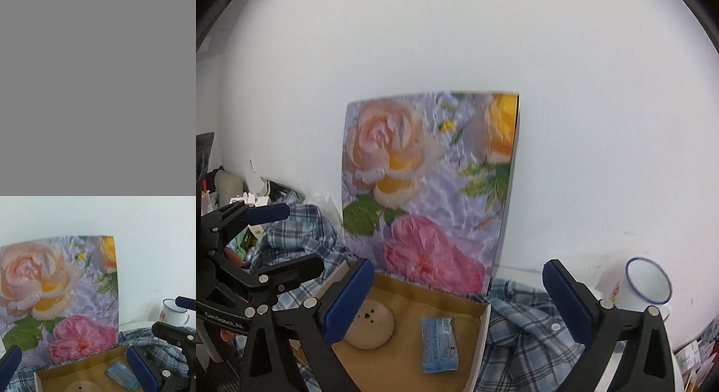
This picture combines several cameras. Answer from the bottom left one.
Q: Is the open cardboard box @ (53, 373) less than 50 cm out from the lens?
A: Yes.
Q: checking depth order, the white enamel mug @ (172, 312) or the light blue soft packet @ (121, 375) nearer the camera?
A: The light blue soft packet.
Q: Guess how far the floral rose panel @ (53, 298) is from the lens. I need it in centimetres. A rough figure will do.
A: ~25 cm.
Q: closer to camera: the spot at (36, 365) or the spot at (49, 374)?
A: The spot at (49, 374).
